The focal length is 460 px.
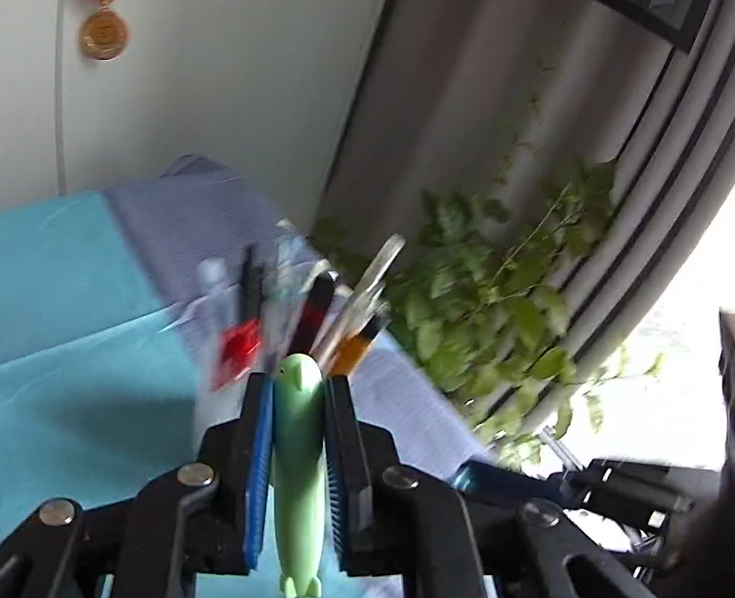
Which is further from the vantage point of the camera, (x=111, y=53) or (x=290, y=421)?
(x=111, y=53)

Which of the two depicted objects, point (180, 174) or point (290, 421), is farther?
point (180, 174)

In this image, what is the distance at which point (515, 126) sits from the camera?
0.684 metres

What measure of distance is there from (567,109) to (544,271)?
25.4 cm

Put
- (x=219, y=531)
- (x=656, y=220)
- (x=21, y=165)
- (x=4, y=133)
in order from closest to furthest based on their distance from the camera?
(x=219, y=531) → (x=4, y=133) → (x=21, y=165) → (x=656, y=220)

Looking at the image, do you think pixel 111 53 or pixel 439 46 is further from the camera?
pixel 439 46

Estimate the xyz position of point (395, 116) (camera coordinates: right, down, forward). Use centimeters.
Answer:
(6.3, -35.6, 84.4)

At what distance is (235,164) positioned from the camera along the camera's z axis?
0.745 m

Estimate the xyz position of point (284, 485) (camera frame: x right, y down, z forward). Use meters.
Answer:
(-0.020, 0.049, 0.110)

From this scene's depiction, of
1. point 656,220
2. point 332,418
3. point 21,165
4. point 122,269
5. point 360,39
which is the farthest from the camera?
point 360,39

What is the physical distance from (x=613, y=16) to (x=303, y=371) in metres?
0.684

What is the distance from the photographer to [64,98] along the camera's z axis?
446mm

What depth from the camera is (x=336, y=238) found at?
705 millimetres

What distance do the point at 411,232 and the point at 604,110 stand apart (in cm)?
45.4

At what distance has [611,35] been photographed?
1.696ft

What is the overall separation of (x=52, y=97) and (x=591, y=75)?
0.762 m

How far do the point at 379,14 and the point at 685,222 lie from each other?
61.8 centimetres

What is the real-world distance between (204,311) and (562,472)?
26.9 centimetres

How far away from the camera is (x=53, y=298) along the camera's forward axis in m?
0.283

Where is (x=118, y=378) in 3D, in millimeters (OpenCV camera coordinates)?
(-163, 55, 266)

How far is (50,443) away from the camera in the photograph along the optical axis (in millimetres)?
216

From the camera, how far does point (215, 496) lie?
0.077 m

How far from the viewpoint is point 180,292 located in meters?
0.335
